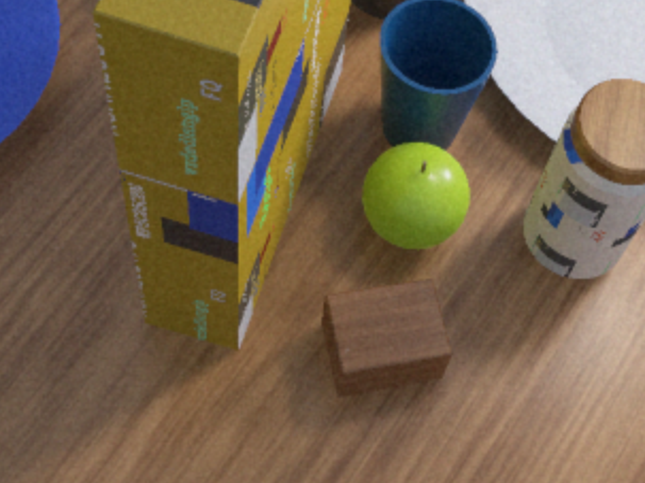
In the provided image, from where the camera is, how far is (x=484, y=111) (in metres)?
0.785

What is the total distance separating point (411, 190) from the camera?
69.2 centimetres

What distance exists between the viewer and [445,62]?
753 mm

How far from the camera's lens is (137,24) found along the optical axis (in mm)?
455

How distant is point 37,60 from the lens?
0.756m

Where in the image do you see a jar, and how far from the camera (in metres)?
(603, 177), 0.634 metres

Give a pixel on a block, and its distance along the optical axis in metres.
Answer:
(386,337), 0.670 metres

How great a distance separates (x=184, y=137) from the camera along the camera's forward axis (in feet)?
1.686

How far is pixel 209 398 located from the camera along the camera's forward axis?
27.15 inches

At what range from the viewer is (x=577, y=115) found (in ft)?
2.087
